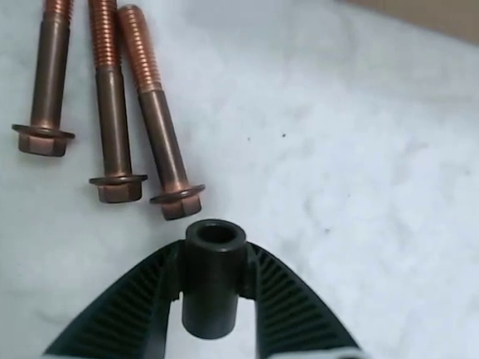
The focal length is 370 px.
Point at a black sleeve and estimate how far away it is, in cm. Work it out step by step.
Location: (214, 287)
Edges: (217, 339), (220, 220)
Size in the image = sqrt((220 - 217)^2 + (339 - 220)^2) = 119 px
Physical size: about 4.0 cm
Distance = focal length * physical size / size in the image = 370 * 4.0 / 119 = 12.4 cm
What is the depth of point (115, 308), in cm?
9.6
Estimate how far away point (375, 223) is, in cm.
14.9
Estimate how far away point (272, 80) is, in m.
0.141
